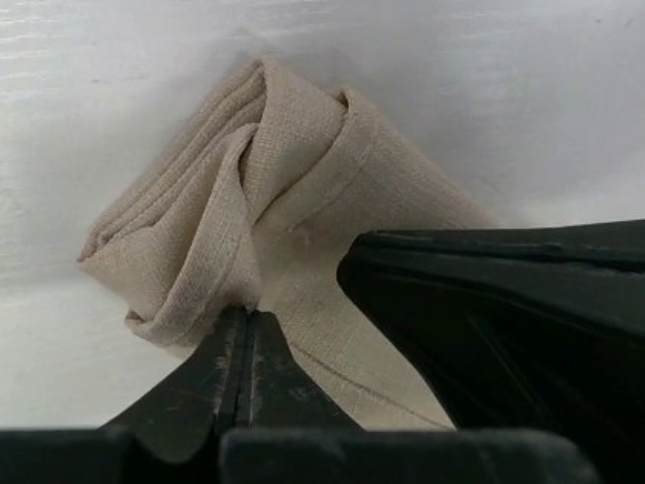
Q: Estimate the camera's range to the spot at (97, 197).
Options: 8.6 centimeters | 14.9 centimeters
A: 14.9 centimeters
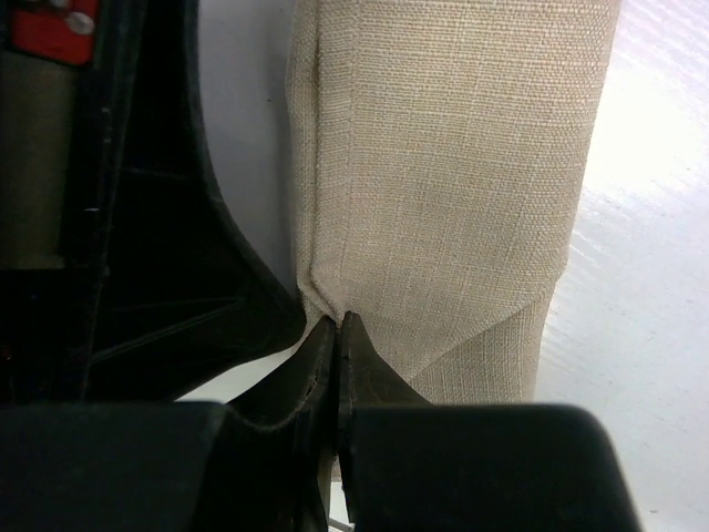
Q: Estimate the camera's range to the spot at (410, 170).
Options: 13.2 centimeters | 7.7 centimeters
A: 13.2 centimeters
